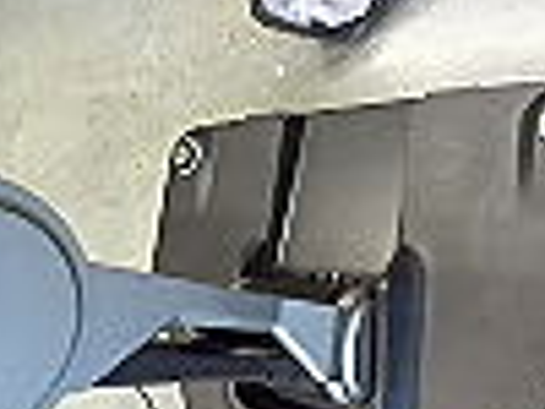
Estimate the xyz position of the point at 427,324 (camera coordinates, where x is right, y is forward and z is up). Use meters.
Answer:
(0.163, 0.498, -0.126)

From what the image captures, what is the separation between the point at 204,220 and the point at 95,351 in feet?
1.593

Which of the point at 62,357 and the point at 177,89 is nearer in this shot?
the point at 62,357

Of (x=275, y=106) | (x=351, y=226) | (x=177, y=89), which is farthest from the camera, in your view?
(x=177, y=89)

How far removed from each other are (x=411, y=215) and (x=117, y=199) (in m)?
0.963

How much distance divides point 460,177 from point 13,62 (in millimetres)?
1635

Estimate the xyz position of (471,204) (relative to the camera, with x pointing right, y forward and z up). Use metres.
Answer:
(0.212, 0.505, 0.000)

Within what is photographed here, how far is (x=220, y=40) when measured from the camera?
3.783 feet

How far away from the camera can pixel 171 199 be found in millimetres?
800

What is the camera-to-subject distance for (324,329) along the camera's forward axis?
0.453 metres

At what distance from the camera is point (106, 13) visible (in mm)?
1430

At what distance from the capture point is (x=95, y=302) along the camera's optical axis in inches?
10.66

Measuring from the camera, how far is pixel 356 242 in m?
0.614

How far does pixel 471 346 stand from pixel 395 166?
0.804 ft

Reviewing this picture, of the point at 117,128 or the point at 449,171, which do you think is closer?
the point at 449,171

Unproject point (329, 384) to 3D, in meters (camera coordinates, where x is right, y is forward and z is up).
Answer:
(0.055, 0.458, -0.171)

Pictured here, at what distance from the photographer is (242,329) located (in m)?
0.411

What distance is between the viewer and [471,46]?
0.794 m

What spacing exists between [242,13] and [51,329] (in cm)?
99.5

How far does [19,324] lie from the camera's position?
0.240 meters

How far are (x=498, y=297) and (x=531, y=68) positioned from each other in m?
0.443

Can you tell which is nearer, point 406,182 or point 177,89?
point 406,182

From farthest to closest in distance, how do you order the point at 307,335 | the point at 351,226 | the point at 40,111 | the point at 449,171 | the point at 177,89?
the point at 40,111 > the point at 177,89 > the point at 351,226 > the point at 449,171 > the point at 307,335
